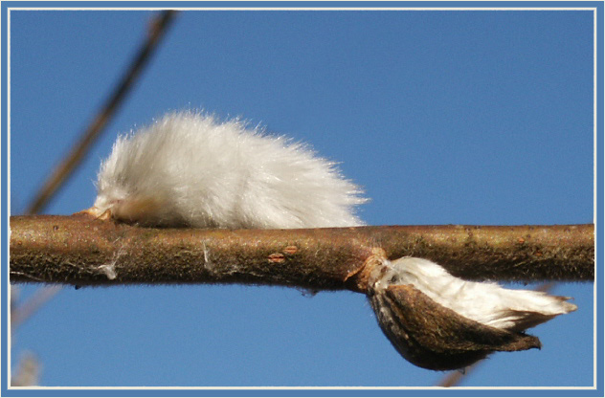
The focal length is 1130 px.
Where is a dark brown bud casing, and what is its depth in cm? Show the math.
Pixel: (438, 331)
Edges: (373, 308), (538, 346)
Apparent size = sqrt((538 - 373)^2 + (346 - 308)^2) = 169 px
True size ≈ 1.2 cm
Depth = focal length * true size / apparent size = 1130 * 1.2 / 169 = 8.0 cm
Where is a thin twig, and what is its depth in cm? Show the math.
Pixel: (287, 253)
Edges: (14, 253), (593, 253)
Apparent size = 593 - 14 = 579 px
True size ≈ 4.3 cm
Depth = focal length * true size / apparent size = 1130 * 4.3 / 579 = 8.4 cm
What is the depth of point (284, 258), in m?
0.08
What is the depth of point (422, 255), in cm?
8.4
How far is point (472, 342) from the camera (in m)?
0.08
